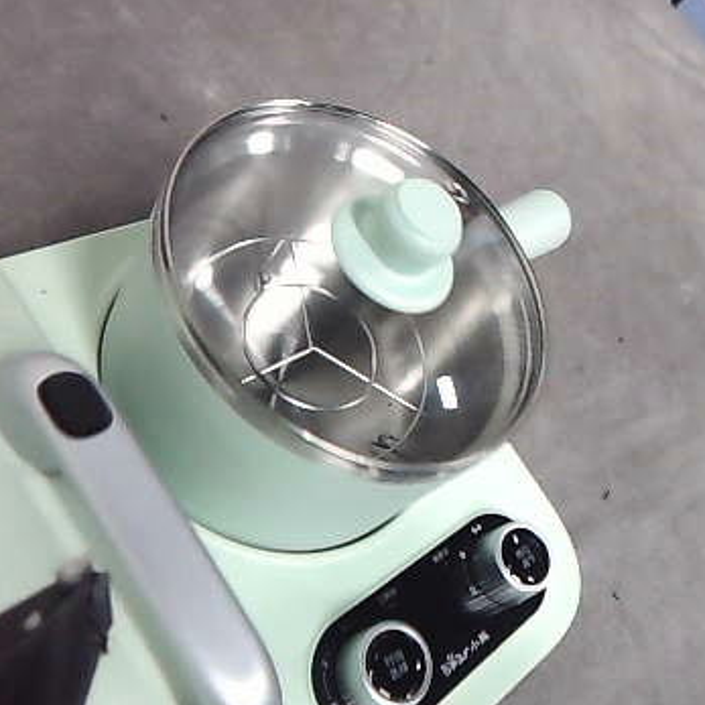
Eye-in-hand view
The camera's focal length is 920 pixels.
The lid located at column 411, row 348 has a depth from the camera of 0.373 m.
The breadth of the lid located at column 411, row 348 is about 0.152 m.
